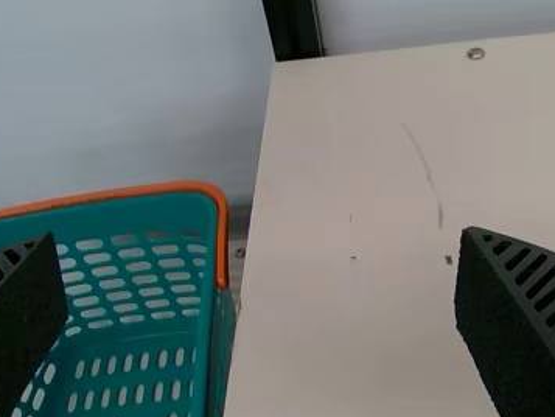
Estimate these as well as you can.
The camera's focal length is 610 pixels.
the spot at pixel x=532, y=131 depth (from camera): 16.6 inches.
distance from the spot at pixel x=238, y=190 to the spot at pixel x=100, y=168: 6.4 inches.
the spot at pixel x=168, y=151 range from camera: 27.2 inches.
